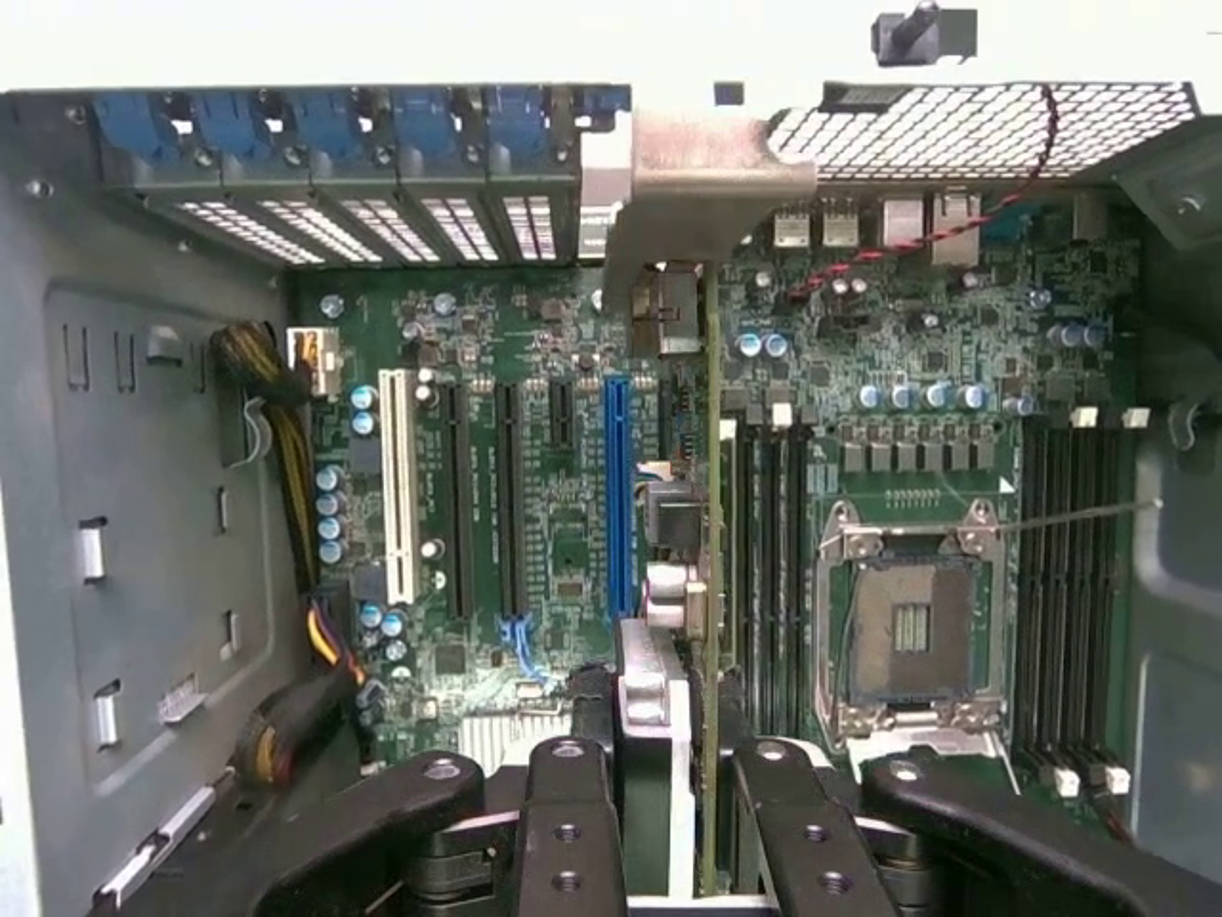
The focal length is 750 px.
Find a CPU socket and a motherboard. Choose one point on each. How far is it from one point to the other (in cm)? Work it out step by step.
CPU socket: pixel (911, 633), depth ~ 29.8 cm
Motherboard: pixel (554, 553), depth ~ 29.0 cm
Difference across the image ~ 14.5 cm
Depth difference = 29.8 - 29.0 = 0.8 cm
Total distance = sqrt(difference across the image**2 + depth difference**2) = sqrt(14.5**2 + 0.8**2) = 14.5 cm
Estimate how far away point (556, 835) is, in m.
0.086
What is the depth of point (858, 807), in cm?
10.3
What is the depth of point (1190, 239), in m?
0.234
